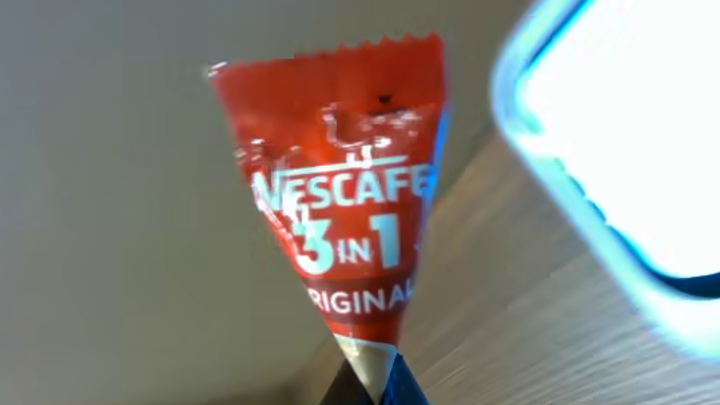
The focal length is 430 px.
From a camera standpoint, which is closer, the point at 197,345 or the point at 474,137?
the point at 474,137

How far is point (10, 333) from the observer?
1.056ft

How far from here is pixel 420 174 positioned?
6.5cm

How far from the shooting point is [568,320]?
8.89 inches

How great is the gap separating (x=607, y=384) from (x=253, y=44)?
227mm

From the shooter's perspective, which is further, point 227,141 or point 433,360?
point 433,360

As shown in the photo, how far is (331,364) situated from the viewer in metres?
0.553

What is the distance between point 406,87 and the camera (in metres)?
0.064

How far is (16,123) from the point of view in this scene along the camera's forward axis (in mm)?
181

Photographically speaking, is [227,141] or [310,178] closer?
[310,178]

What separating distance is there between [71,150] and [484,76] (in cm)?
20.4

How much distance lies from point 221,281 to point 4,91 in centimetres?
20.7

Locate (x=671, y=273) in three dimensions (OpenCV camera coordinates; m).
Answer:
(0.087, 0.020, 0.117)

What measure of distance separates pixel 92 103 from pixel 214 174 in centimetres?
6.9

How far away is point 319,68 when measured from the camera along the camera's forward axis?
0.064 metres

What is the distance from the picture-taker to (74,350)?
376mm

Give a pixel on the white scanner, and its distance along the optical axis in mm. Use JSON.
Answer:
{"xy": [675, 120], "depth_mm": 107}

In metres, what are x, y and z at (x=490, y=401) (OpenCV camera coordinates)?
(0.088, 0.133, 0.283)
